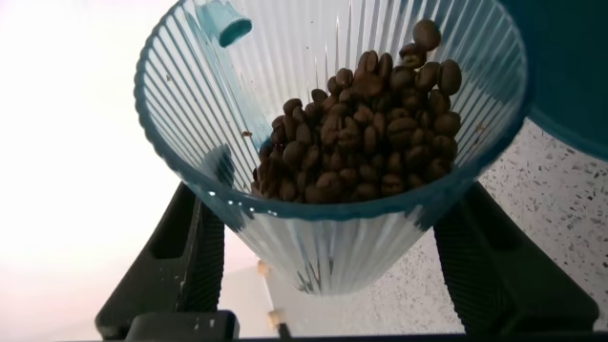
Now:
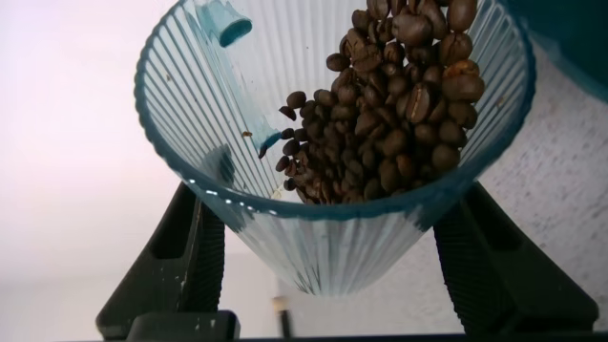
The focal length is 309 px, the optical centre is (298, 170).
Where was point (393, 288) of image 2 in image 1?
[382, 301]
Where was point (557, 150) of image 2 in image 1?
[522, 162]
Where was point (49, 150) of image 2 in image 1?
out of view
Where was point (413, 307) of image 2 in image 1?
[405, 319]
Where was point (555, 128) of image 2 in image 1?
[516, 139]
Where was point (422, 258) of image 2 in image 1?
[405, 271]
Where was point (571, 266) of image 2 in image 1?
hidden
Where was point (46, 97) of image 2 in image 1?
out of view
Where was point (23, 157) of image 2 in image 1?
out of view
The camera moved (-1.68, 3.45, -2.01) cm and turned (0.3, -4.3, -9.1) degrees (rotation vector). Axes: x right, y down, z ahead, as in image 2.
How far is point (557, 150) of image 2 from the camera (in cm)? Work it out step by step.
Same point in image 1: (522, 162)
Lens distortion: small
Corrected for the turn = (522, 162) rotated by (-0.3, 4.3, 9.1) degrees = (558, 203)
Shift in y = 203 - 150 = 53 px
Pixels from centre = 203 - 170 = 33 px
Depth = (focal length · move down - pixels from centre · move ahead) / shift = (309 · 3.45 - 33 · (-2.01)) / 53 = (1066.05 - (-66.33)) / 53 = 1132.38 / 53 = 21.4 cm
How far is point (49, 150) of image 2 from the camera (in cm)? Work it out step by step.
Same point in image 1: out of view, so can't triangulate
Depth by eye ≈ 59.3 cm
